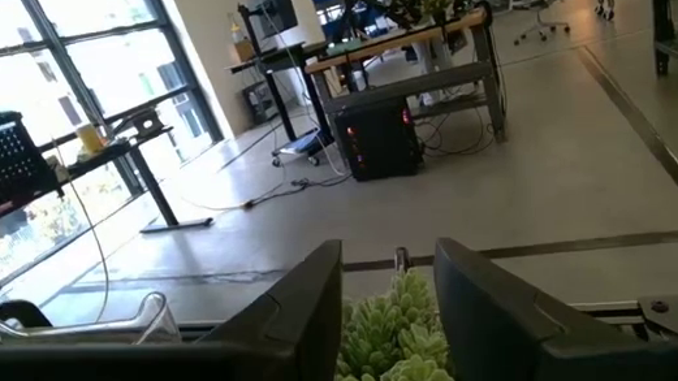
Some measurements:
At what distance from the camera does the spot at (x=640, y=142) appear (m)? Leave out the unit. 2.08
Which one is less deep in the scene, the spot at (x=189, y=89) or the spot at (x=501, y=160)? spot at (x=501, y=160)
Which has the lower depth value, the spot at (x=138, y=135) or the spot at (x=532, y=233)? spot at (x=532, y=233)
